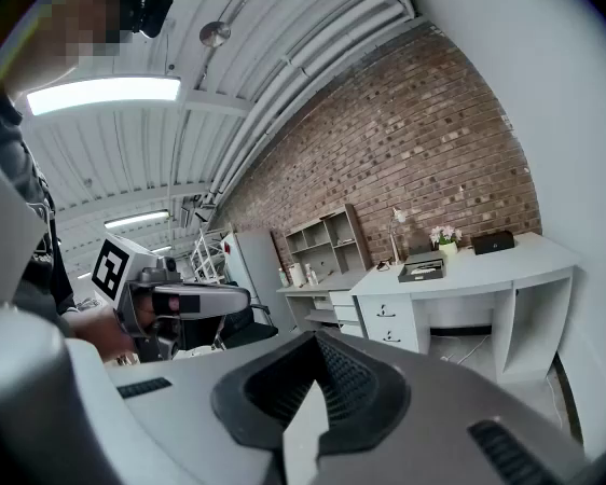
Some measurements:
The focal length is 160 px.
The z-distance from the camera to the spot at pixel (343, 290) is 117 centimeters.
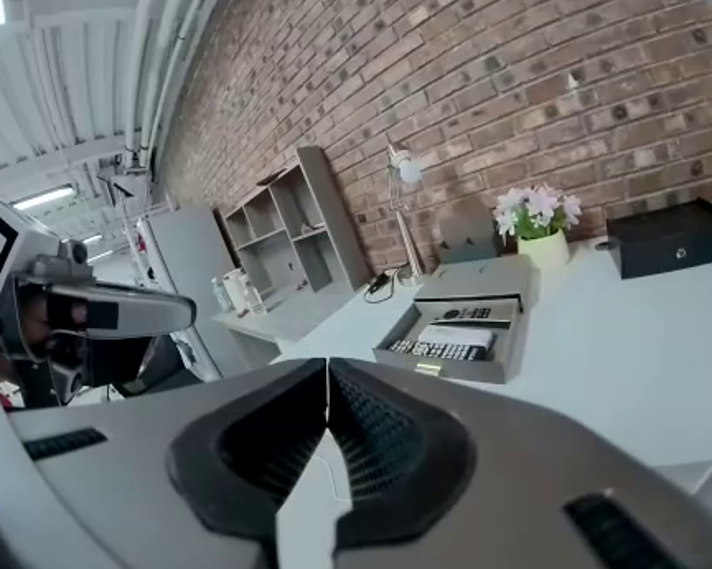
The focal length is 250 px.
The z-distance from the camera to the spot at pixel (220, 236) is 178 centimeters.
